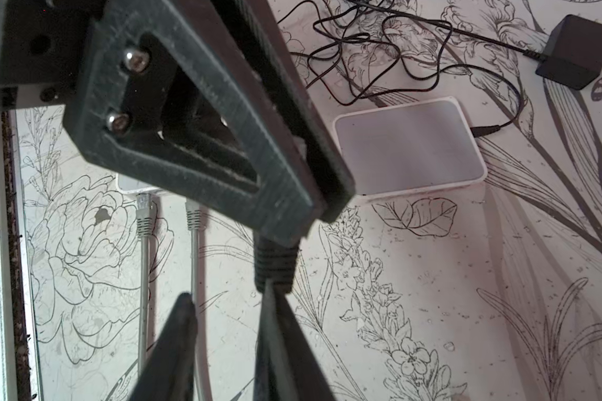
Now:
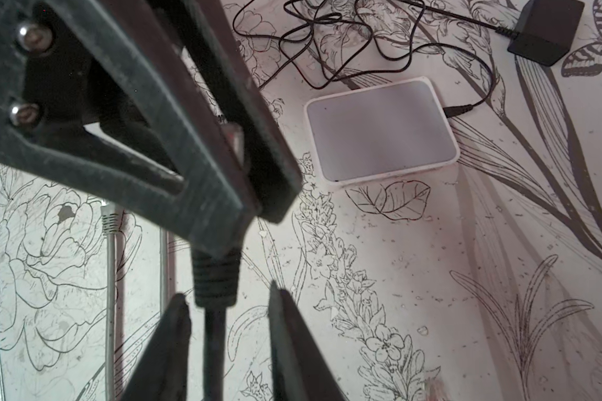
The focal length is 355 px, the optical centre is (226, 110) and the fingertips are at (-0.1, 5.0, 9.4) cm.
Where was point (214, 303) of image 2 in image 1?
[277, 290]
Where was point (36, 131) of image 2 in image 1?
[125, 137]
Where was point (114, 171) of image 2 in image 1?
[195, 172]
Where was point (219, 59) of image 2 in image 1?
[285, 83]
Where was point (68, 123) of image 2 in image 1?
[148, 131]
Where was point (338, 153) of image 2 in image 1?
[366, 168]
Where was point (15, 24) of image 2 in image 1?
[123, 49]
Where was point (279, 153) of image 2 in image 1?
[336, 163]
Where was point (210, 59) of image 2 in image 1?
[276, 83]
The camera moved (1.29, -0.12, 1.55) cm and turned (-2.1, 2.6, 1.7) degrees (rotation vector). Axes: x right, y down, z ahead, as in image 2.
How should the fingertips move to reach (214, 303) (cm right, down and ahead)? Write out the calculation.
Same point in image 1: (277, 290)
Lens distortion: small
Corrected for the turn = (277, 290) rotated by (2.1, -2.6, -1.7) degrees = (265, 272)
Disparity in x = 265 − 214 = 51 px
Pixels from centre = 265 − 226 = 39 px
Depth = (focal length × move right − pixels from centre × move ahead) ÷ disparity = (355 × 1.29 − 39 × 1.55) ÷ 51 = (457.95 − 60.45) ÷ 51 = 397.5 ÷ 51 = 7.8 cm
Right of the camera ≈ -0.3 cm
Down from the camera ≈ 4.0 cm
From the fingertips = (right, down, depth) − fingertips = (-0.3, 4.0, 7.8) − (-0.1, 5.0, 9.4) = (-0.2, -1.0, -1.6) cm
Between the fingers? maybe
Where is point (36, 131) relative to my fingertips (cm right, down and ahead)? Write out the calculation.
Same point in image 1: (125, 137)
Lens distortion: small
Corrected for the turn = (125, 137) rotated by (2.1, -2.6, -1.7) degrees = (108, 127)
Disparity in x = 108 − 36 = 72 px
Pixels from centre = 108 − 226 = -118 px
Depth = (focal length × move right − pixels from centre × move ahead) ÷ disparity = (355 × 1.29 − (-118) × 1.55) ÷ 72 = (457.95 − (-182.9)) ÷ 72 = 640.85 ÷ 72 = 8.9 cm
Right of the camera = (x − centre x) × depth ÷ focal length = (36 − 226) × 8.9 ÷ 355 = -4.8 cm
Down from the camera = (y − centre y) × depth ÷ focal length = (131 − 110) × 8.9 ÷ 355 = 0.5 cm
From the fingertips = (right, down, depth) − fingertips = (-4.8, 0.5, 8.9) − (-0.1, 5.0, 9.4) = (-4.7, -4.5, -0.5) cm
Between the fingers? no
